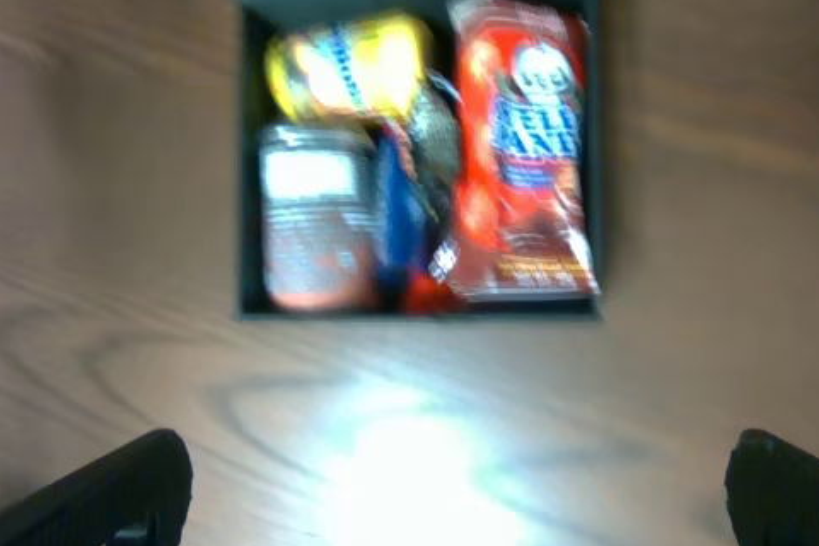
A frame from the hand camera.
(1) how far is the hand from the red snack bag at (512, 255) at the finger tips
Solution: Around 17.0 cm
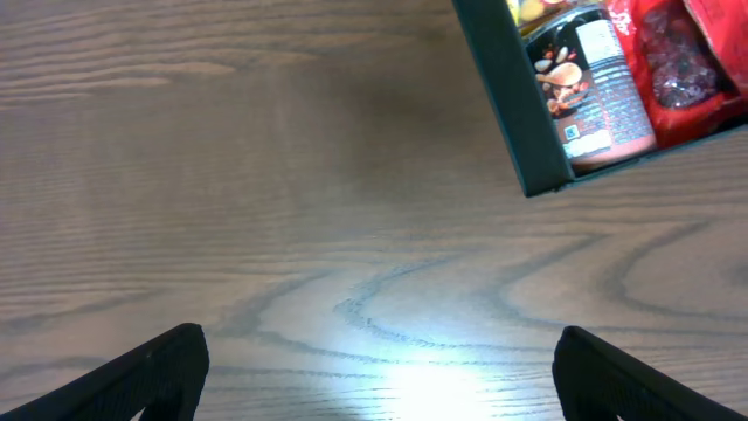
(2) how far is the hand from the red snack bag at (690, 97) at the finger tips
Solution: Around 28.3 cm
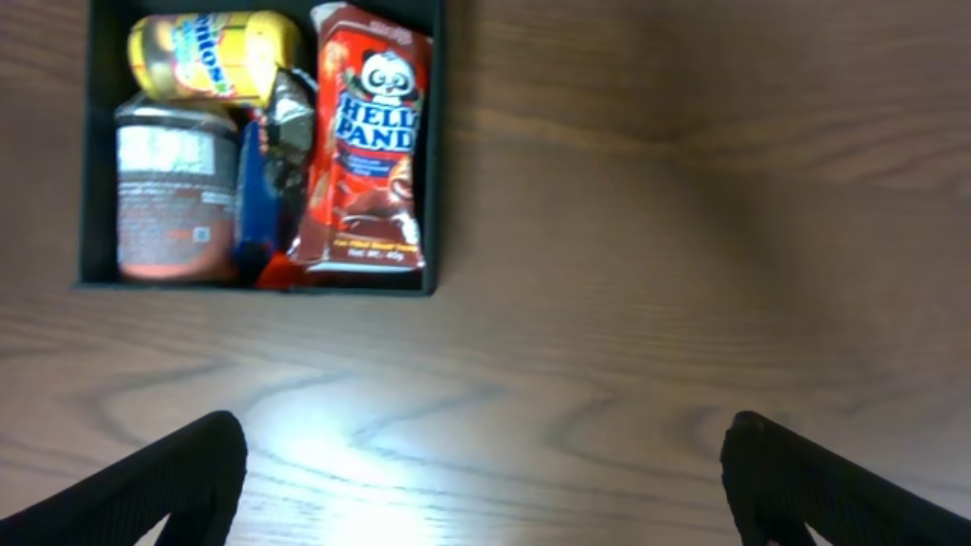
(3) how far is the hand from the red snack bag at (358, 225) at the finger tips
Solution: Around 19.1 cm
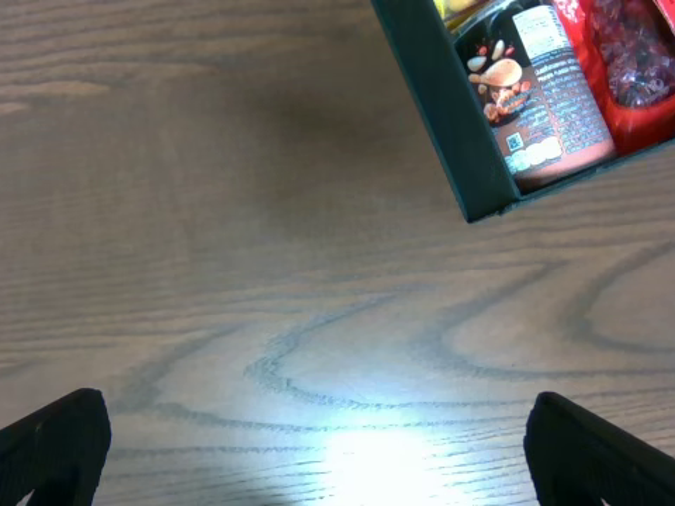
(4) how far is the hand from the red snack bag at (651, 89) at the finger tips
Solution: Around 27.7 cm
